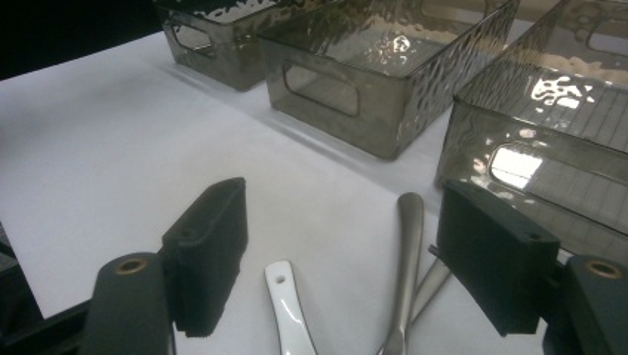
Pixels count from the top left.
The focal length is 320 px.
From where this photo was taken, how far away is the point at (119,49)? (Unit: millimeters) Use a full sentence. The camera is separated from the point at (119,49) by 481 mm.
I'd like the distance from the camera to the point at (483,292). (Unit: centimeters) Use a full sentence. The point at (483,292) lies at roughly 8.1 cm from the camera.
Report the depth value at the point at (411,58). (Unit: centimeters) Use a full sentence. The point at (411,58) lies at roughly 40.7 cm from the camera.
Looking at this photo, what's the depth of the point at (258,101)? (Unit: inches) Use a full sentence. The z-distance from the camera to the point at (258,101) is 14.0 in.
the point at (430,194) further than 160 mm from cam yes
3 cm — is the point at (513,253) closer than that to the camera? no
